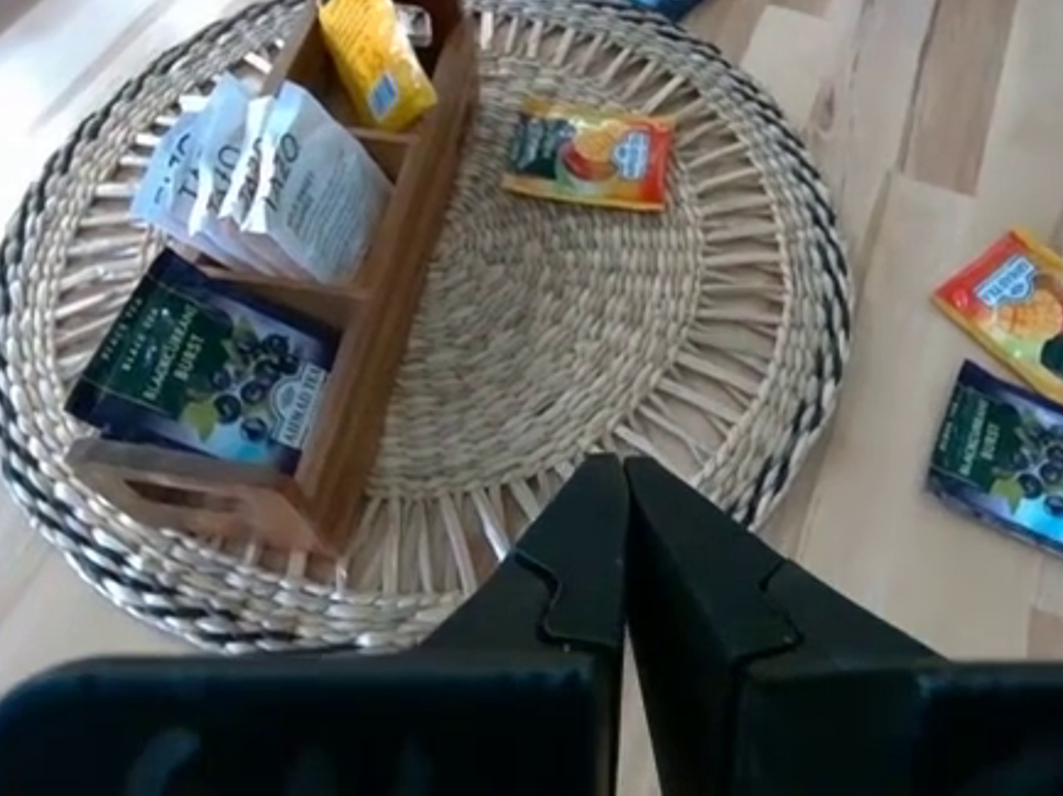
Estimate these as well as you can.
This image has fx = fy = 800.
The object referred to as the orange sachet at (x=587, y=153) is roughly 7.8 cm long.
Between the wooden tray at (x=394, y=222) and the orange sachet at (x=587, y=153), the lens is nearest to the wooden tray.
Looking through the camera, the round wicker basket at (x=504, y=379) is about 32.8 cm away.
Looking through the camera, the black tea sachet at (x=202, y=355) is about 27.3 cm away.
